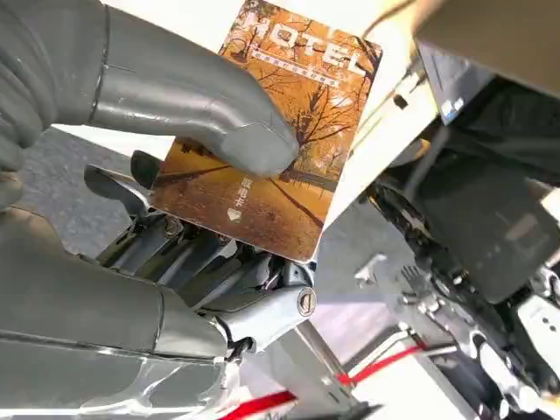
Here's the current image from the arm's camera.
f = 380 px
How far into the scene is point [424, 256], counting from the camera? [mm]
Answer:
It's 2098 mm away.
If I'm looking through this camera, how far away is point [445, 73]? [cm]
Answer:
Approximately 54.7 cm.
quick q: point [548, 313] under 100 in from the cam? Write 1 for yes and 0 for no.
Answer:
1
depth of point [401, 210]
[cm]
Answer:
I'd say 226.8 cm.
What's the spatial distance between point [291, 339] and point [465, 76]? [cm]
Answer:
roughly 116.8 cm
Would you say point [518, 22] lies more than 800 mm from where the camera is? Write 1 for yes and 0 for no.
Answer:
0
